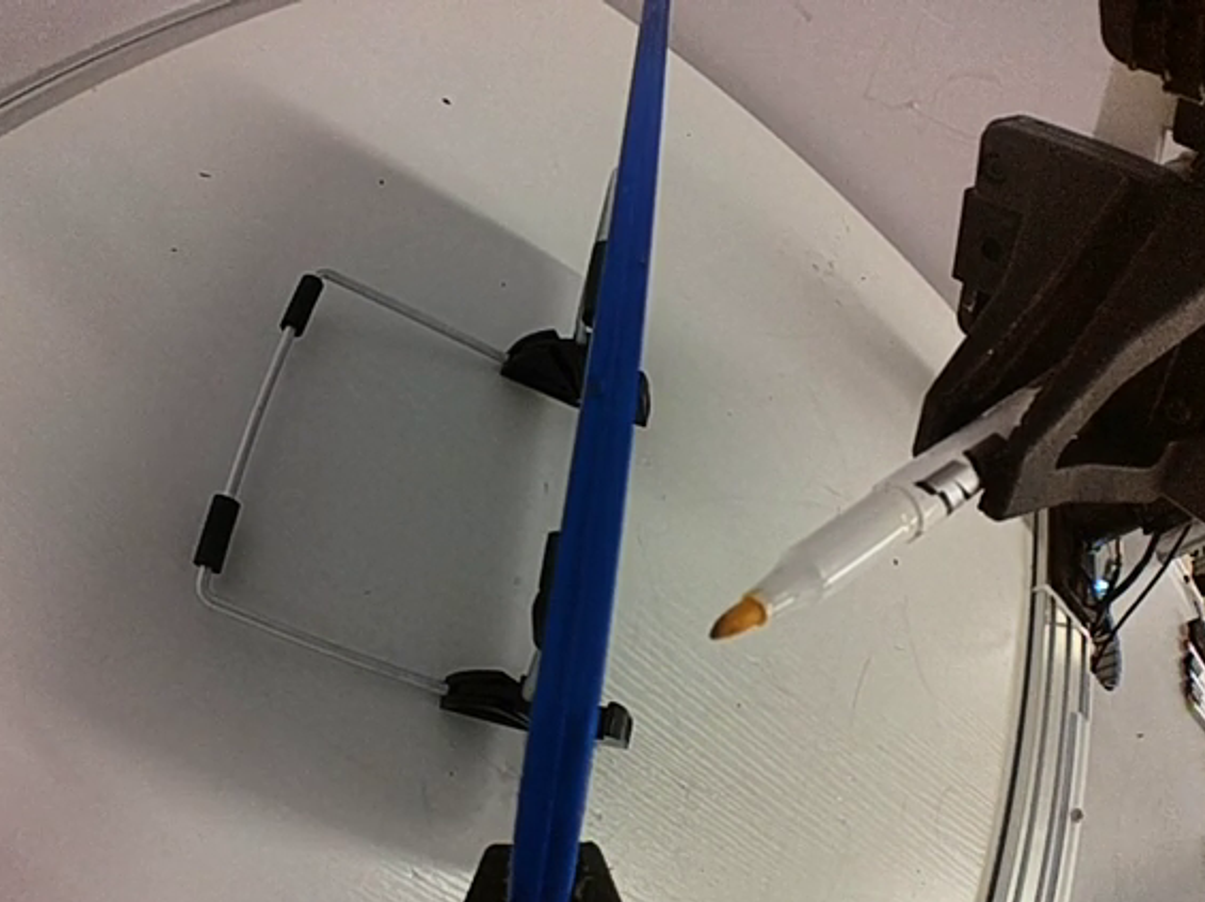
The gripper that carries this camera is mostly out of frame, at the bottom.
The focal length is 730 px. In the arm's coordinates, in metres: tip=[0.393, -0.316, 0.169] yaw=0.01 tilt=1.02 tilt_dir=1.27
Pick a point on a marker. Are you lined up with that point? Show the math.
Marker: at (920, 495)
Where the gripper would land if lowered straight down: (342, 856)
Offset right in the picture ≈ 0.035 m
Offset up in the picture ≈ 0.045 m
Picture right, in the arm's axes = (cos(yaw), sin(yaw)) = (cos(0.01), sin(0.01)) = (1.000, 0.010)
Picture up, in the arm's axes = (-sin(yaw), cos(yaw)) = (-0.010, 1.000)
Move = offset right × picture right + offset up × picture up = 0.035 × (1.000, 0.010) + 0.045 × (-0.010, 1.000) = (0.035, 0.045) m
Target = tip + move = (0.393, -0.316) + (0.035, 0.045) = (0.428, -0.271) m
Length of the move = √(0.035² + 0.045²) = 0.057 m
Lined up (within 0.02 m)? 0.057 ≥ 0.02, so no
